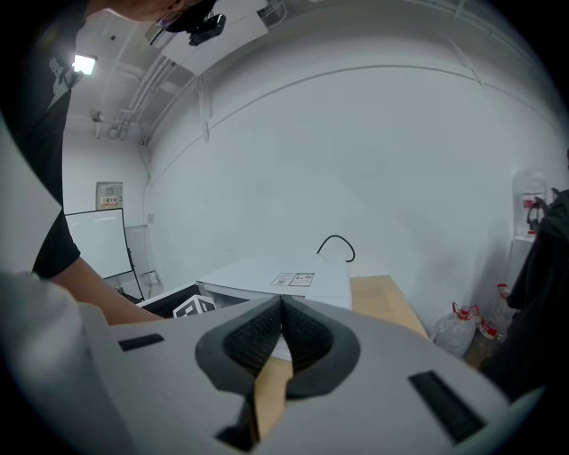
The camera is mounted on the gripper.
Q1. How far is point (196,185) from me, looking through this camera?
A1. approximately 1.092 m

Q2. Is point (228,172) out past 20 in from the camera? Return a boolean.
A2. true

